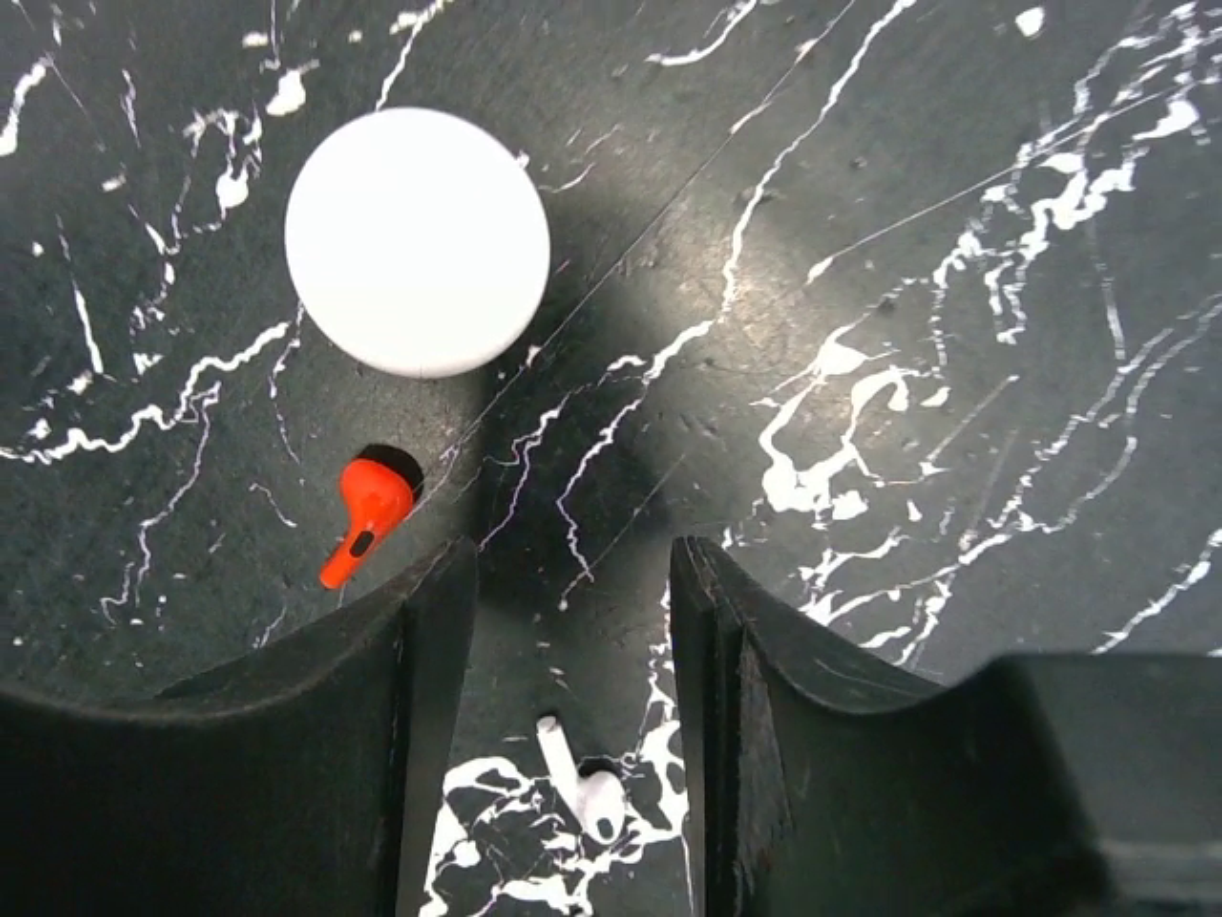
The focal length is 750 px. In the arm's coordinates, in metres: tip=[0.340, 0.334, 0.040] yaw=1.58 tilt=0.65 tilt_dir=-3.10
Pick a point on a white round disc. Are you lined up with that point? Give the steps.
White round disc: at (417, 249)
Where the gripper would land, going straight down: (576, 516)
Gap right in the picture ≈ -0.028 m
Gap up in the picture ≈ 0.058 m
Picture right, in the arm's axes = (cos(yaw), sin(yaw)) = (cos(1.58), sin(1.58)) = (-0.009, 1.000)
Picture up, in the arm's axes = (-sin(yaw), cos(yaw)) = (-1.000, -0.009)
Move = gap right * picture right + gap up * picture up = -0.028 * (-0.009, 1.000) + 0.058 * (-1.000, -0.009) = (-0.058, -0.029) m
Goal = tip + move = (0.340, 0.334) + (-0.058, -0.029) = (0.282, 0.305) m
Distance to move = sqrt((-0.058)^2 + (-0.029)^2) = 0.065 m
Lined up (within 0.02 m)? 0.065 >= 0.02, so no
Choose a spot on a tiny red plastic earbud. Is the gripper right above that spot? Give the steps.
Tiny red plastic earbud: at (379, 482)
Where the gripper would land, going straight down: (576, 516)
Gap right in the picture ≈ -0.042 m
Gap up in the picture ≈ 0.010 m
Picture right, in the arm's axes = (cos(yaw), sin(yaw)) = (cos(1.58), sin(1.58)) = (-0.009, 1.000)
Picture up, in the arm's axes = (-sin(yaw), cos(yaw)) = (-1.000, -0.009)
Move = gap right * picture right + gap up * picture up = -0.042 * (-0.009, 1.000) + 0.010 * (-1.000, -0.009) = (-0.010, -0.042) m
Goal = tip + move = (0.340, 0.334) + (-0.010, -0.042) = (0.330, 0.292) m
Distance to move = sqrt((-0.010)^2 + (-0.042)^2) = 0.043 m
Lined up (within 0.02 m)? 0.043 >= 0.02, so no
